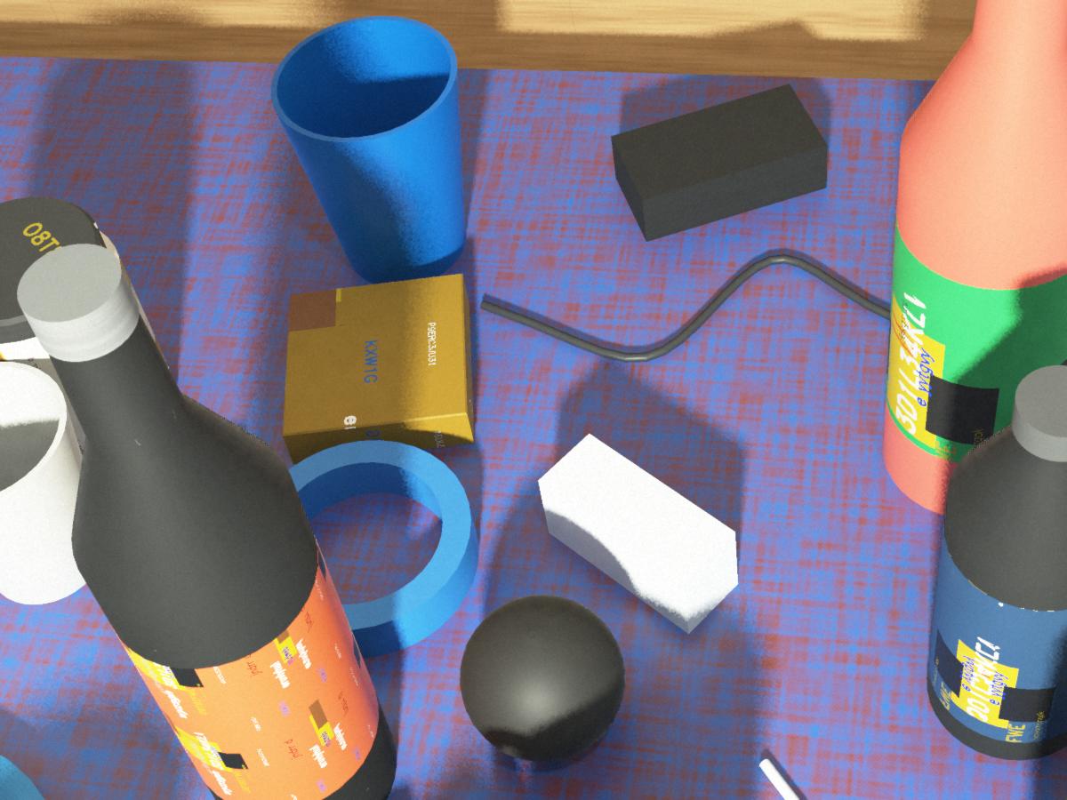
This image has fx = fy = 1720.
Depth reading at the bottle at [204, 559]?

54 cm

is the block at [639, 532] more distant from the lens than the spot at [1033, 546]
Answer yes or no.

yes

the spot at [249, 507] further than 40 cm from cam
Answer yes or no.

yes

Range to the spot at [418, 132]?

80 cm

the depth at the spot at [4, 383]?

76 cm

